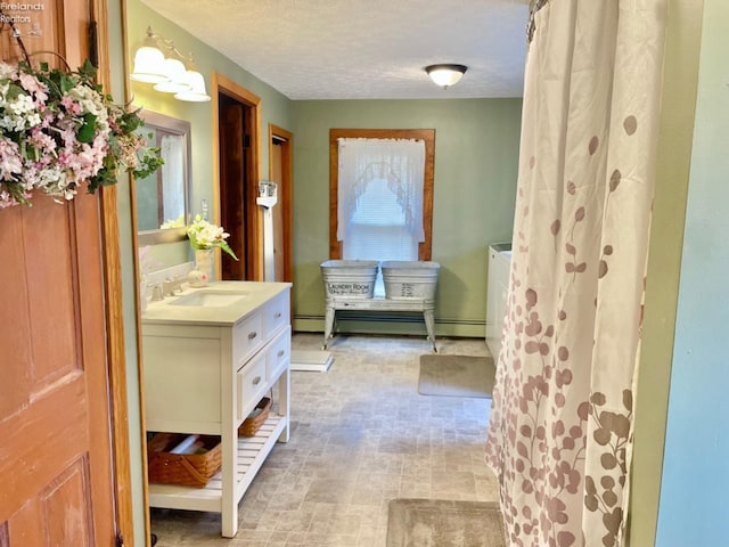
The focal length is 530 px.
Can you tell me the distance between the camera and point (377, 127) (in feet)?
16.6

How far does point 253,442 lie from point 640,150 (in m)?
2.31

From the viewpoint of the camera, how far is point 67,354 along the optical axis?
1235 mm

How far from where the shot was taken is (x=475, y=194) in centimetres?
503

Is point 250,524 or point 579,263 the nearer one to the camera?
point 579,263

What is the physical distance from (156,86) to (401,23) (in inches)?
50.2

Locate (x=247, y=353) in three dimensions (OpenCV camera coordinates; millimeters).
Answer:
(-503, 346, 2283)

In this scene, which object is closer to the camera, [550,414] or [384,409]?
[550,414]

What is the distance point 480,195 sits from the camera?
5.03 meters

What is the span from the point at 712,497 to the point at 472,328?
4426 millimetres

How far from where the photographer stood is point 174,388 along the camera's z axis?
2.15m

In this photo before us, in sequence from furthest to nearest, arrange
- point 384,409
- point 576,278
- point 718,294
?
point 384,409
point 576,278
point 718,294

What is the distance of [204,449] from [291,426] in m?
0.80

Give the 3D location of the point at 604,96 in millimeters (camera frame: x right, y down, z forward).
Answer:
(471, -348, 1040)

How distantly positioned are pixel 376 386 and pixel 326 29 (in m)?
2.40

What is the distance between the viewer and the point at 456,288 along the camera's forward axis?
17.0ft

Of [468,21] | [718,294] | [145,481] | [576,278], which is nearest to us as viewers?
[718,294]

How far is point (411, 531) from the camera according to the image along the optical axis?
2213 millimetres

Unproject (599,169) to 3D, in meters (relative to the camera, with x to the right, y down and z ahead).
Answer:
(0.47, -0.21, 1.06)

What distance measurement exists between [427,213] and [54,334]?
13.8ft

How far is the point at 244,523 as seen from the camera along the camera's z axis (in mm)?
2281

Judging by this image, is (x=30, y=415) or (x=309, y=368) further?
(x=309, y=368)

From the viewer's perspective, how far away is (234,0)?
8.08ft
